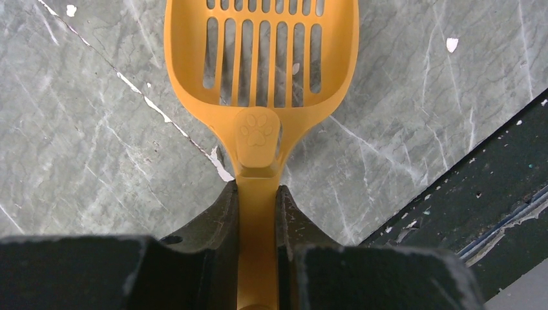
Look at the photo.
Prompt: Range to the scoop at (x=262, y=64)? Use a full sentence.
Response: The distance between the lens and the scoop at (x=262, y=64) is 180 mm.

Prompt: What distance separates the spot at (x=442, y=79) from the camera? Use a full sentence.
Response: The depth of the spot at (x=442, y=79) is 191 mm.

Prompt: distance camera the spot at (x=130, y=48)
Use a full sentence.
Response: Measured from the camera, the spot at (x=130, y=48) is 176 mm away.

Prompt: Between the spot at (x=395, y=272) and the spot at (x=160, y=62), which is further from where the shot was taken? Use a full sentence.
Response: Out of the spot at (x=160, y=62) and the spot at (x=395, y=272), the one further from the camera is the spot at (x=160, y=62).

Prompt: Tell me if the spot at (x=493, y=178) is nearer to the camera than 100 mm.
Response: No.

